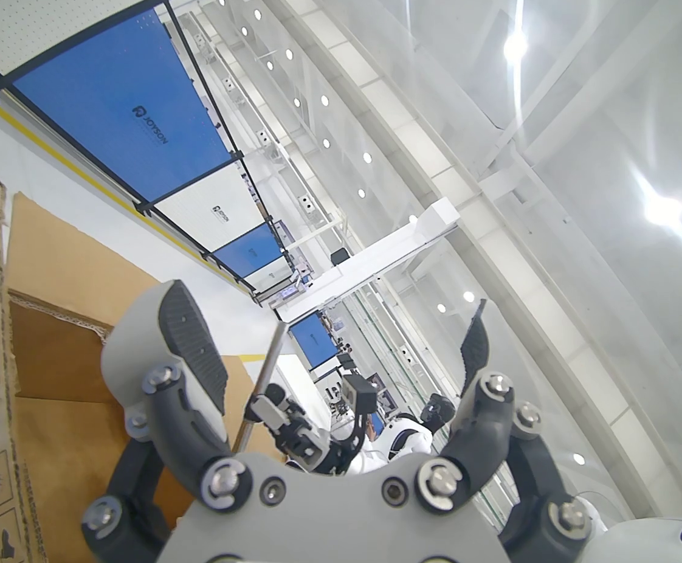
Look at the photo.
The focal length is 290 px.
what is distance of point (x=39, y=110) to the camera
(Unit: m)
1.681 meters
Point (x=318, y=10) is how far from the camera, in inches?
334.6 inches
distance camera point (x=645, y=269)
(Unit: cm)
625.0 centimeters
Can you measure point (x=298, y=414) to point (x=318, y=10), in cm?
1168.5 centimeters
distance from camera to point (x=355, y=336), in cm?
966.2 centimeters
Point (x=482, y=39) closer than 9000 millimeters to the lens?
yes
